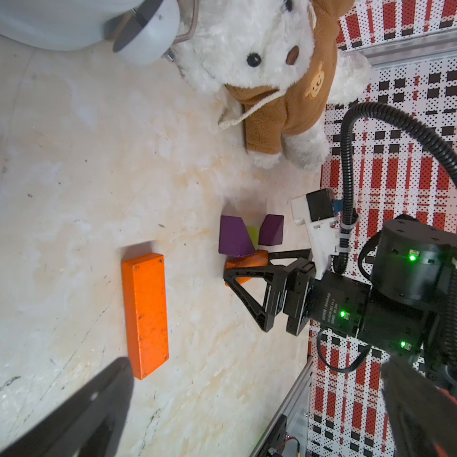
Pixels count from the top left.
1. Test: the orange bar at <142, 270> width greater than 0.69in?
Yes.
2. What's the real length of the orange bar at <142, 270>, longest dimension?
9.2cm.
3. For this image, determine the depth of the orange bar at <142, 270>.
19.4cm.
